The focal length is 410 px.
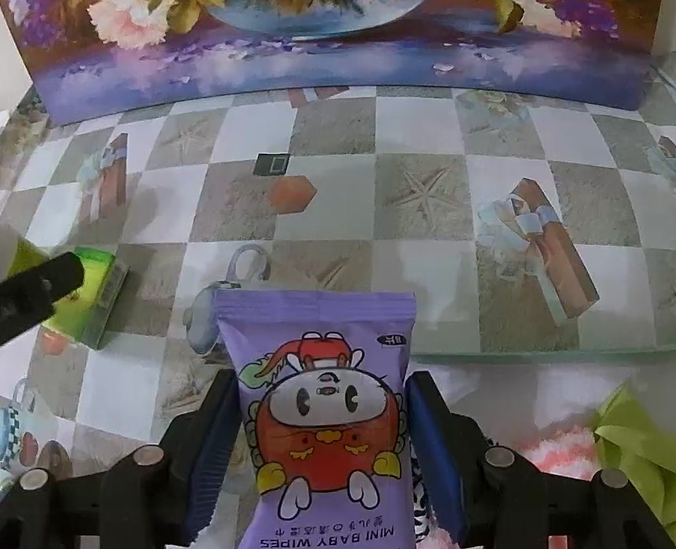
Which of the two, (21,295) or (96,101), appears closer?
(21,295)

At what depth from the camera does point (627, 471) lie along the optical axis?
15.3 cm

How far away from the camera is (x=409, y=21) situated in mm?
255

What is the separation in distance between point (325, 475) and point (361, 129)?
24.3 cm

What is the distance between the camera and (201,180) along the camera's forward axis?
280 mm

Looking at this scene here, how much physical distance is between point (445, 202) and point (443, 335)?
8.6cm

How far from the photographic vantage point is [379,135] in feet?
0.91

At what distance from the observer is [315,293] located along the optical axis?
12.3 centimetres

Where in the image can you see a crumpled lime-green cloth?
(660,460)

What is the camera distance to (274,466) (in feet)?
0.32

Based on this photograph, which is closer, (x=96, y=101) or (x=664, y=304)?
(x=664, y=304)

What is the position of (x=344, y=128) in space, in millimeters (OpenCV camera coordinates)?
(6, -107, 283)

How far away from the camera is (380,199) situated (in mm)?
253

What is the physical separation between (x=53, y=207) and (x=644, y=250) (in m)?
0.47

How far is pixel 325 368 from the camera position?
4.42 inches

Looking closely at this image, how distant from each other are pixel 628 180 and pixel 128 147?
1.350 feet

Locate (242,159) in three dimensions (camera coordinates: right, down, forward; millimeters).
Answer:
(-70, -85, 283)

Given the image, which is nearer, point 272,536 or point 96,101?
point 272,536
